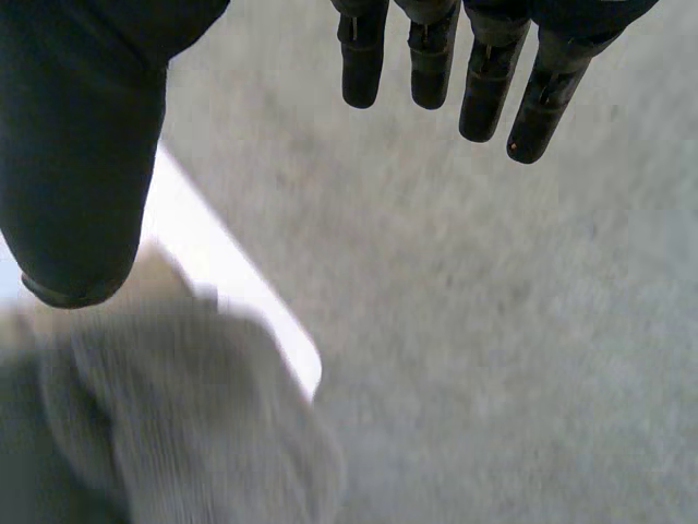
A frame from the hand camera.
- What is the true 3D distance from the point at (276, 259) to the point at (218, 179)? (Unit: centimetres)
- 13.2 cm.
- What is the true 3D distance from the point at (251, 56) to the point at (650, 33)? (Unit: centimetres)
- 44.0 cm.
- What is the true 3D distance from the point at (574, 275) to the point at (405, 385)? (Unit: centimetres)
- 26.6 cm.
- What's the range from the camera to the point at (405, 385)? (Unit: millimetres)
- 608 mm.
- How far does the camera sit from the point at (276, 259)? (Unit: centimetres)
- 59.2 cm.
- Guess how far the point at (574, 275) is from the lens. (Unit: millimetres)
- 521 mm.
